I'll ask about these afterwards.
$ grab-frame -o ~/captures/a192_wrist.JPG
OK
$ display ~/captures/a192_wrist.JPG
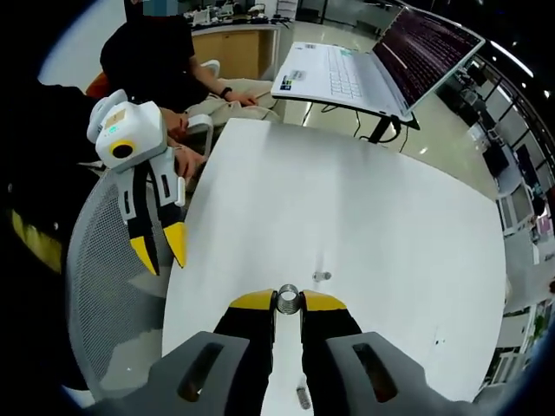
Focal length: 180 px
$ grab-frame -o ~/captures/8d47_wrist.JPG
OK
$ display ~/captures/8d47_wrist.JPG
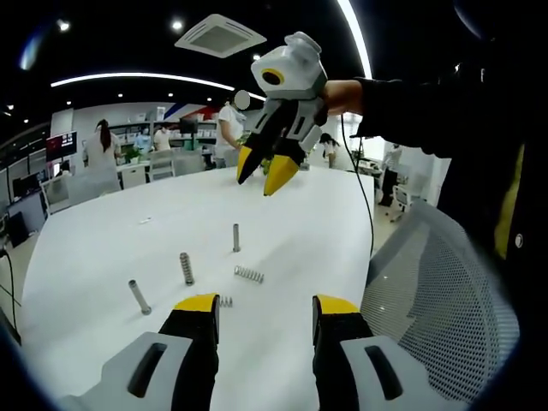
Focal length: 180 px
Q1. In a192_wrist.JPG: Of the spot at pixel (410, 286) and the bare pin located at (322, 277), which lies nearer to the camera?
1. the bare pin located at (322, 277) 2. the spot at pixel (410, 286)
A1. 1.

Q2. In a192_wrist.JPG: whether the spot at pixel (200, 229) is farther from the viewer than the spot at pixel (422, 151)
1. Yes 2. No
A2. 2.

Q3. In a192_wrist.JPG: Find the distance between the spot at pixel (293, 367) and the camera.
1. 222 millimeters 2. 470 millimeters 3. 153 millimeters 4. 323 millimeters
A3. 1.

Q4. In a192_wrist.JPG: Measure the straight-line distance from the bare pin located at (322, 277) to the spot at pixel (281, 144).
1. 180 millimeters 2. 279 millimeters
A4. 2.

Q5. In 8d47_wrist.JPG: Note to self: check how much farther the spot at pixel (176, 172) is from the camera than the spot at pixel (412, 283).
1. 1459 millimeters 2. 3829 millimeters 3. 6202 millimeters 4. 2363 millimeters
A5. 4.

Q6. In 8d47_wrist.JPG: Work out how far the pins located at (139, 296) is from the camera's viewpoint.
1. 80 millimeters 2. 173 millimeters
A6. 2.

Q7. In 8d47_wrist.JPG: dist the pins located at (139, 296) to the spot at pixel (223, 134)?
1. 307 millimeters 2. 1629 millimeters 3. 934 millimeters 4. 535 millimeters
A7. 2.

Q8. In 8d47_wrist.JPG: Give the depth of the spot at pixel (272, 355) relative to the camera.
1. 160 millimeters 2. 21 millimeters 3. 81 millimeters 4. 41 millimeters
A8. 1.

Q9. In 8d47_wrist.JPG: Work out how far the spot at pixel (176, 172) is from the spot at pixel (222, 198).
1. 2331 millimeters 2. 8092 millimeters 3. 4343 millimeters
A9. 1.

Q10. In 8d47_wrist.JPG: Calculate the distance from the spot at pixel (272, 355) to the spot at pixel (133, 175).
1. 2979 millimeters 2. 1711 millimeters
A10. 1.

